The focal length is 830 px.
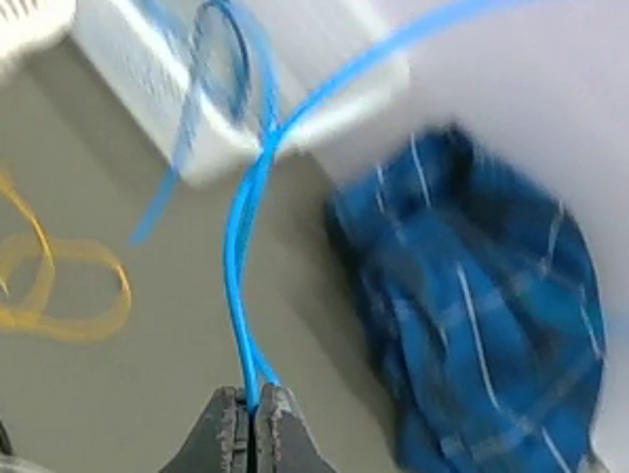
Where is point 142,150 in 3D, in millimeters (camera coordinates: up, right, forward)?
(70, -142, 680)

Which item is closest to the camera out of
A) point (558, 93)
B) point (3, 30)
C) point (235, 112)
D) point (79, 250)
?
point (79, 250)

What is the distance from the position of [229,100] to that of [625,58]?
1.096 feet

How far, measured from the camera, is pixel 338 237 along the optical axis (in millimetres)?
751

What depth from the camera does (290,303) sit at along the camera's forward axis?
0.687 metres

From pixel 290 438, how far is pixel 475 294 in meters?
0.575

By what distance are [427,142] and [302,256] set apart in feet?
0.466

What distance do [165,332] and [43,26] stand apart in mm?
232

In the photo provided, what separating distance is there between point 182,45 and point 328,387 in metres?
0.345

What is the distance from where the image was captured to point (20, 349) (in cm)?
52.5

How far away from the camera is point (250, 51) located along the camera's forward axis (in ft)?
2.710

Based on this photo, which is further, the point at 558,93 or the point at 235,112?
the point at 235,112

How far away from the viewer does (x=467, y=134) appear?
70.0cm

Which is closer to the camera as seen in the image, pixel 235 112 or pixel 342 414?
pixel 342 414

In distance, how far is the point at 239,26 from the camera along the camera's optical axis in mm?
832

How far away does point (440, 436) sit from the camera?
0.662 meters

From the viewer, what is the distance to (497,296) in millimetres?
684

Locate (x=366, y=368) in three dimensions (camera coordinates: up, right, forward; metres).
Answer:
(-0.112, 0.043, 0.697)

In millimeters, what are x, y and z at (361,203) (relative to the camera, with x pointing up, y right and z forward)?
(26, 39, 698)

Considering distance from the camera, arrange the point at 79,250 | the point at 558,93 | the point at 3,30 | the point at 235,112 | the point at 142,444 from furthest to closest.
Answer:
the point at 235,112
the point at 558,93
the point at 3,30
the point at 79,250
the point at 142,444

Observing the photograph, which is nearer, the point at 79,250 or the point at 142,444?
the point at 142,444

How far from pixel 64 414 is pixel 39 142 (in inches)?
8.71

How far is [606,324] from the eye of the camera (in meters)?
0.752
